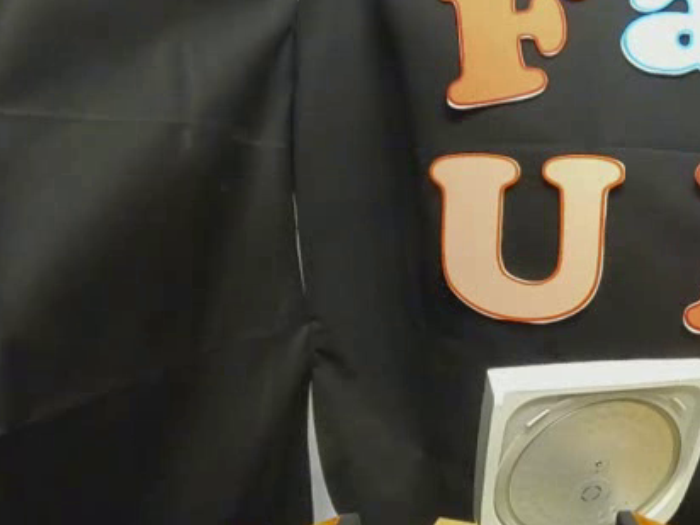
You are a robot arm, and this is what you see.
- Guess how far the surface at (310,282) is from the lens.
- ~1082 mm
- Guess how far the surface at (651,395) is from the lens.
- ~415 mm
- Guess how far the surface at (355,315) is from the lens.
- ~1052 mm
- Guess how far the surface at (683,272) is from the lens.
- ~711 mm
